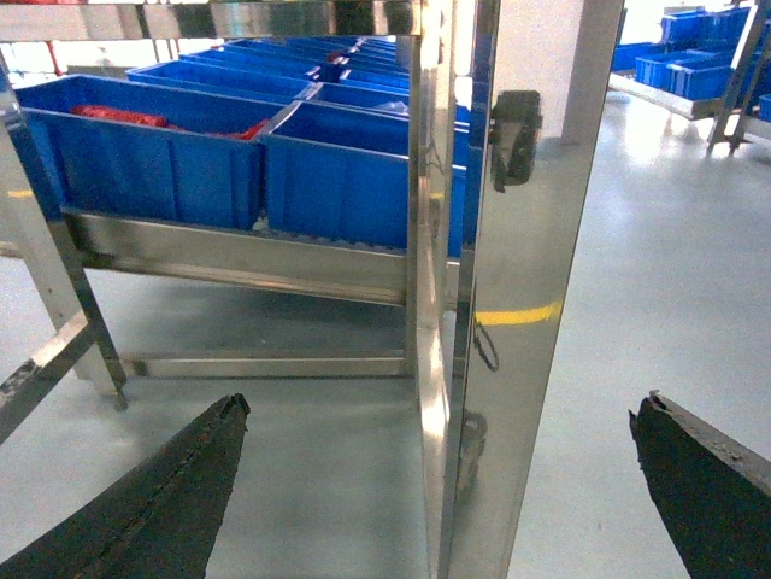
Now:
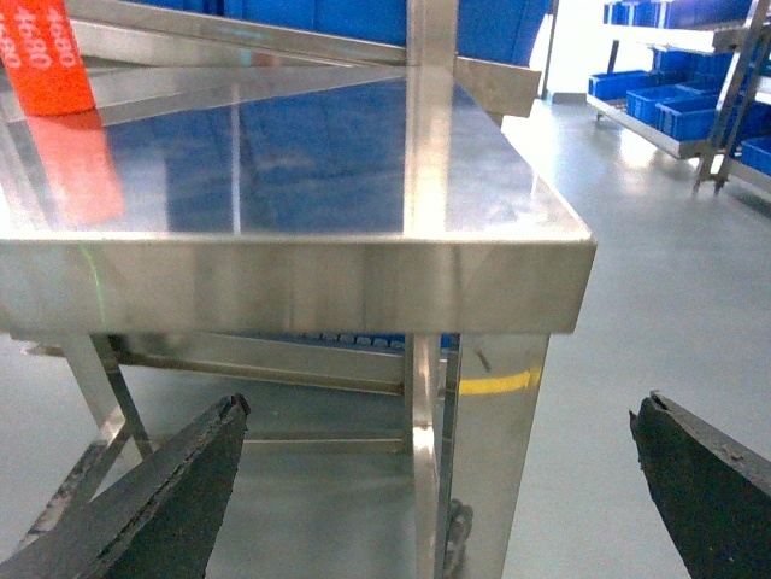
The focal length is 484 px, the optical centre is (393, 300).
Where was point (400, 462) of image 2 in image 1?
[401, 386]
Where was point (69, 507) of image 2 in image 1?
[11, 401]
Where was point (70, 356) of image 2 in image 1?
[26, 248]
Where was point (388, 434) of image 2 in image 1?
[388, 353]
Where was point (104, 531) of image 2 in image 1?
on the gripper
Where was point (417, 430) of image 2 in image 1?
[421, 333]
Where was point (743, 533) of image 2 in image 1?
on the gripper
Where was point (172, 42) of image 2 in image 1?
out of view
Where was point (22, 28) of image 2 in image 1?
out of view
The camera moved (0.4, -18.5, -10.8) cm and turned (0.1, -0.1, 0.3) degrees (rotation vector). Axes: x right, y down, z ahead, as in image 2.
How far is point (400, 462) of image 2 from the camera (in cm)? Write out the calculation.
Same point in image 1: (401, 386)
Lens distortion: small
With the camera's turn undone = (401, 386) rotated by (-0.1, 0.1, -0.3) degrees = (402, 387)
Shift in y = 387 - 462 = -75 px
Pixels from centre = 387 - 300 = 87 px
Depth = (focal length · move down - pixels from centre · move ahead) / shift = (484 · (-18.5) - 87 · (-10.8)) / (-75) = (-8954 - (-939.6)) / (-75) = -8014.4 / (-75) = 106.9 cm
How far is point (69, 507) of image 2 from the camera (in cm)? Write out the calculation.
Same point in image 1: (11, 401)
Lens distortion: small
With the camera's turn undone = (11, 401) rotated by (-0.1, 0.1, -0.3) degrees = (13, 404)
Shift in y = 404 - 507 = -103 px
Pixels from centre = 404 - 300 = 104 px
Depth = (focal length · move down - pixels from centre · move ahead) / shift = (484 · (-18.5) - 104 · (-10.8)) / (-103) = (-8954 - (-1123.2)) / (-103) = -7830.8 / (-103) = 76.0 cm
